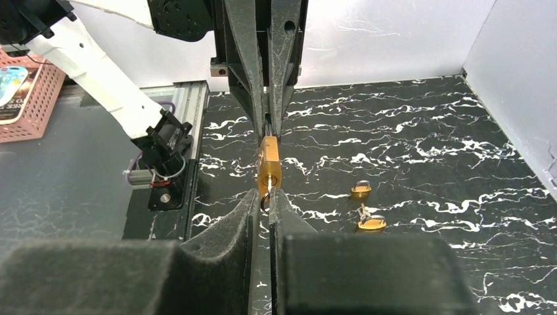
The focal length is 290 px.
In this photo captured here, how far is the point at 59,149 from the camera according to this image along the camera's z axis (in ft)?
2.251

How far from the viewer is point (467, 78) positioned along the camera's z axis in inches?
30.92

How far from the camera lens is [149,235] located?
1.749 feet

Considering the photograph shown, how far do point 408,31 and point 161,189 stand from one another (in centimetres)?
71.1

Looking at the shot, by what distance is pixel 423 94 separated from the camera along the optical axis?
743 millimetres

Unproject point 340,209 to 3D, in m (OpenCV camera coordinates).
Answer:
(0.119, 0.094, 0.551)

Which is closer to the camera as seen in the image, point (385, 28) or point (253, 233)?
point (253, 233)

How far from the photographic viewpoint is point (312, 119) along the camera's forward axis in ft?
2.320

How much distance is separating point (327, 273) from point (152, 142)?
53.2 centimetres

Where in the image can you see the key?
(266,195)

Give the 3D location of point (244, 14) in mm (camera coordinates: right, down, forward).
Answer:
(-23, -98, 189)

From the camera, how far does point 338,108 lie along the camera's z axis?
72.5cm

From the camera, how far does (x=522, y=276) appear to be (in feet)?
1.510

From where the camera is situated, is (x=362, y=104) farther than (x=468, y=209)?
Yes

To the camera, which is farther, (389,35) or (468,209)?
(389,35)

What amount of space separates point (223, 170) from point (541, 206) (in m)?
0.627

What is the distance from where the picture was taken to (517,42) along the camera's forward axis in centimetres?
63.0

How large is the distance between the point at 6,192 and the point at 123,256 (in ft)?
2.691
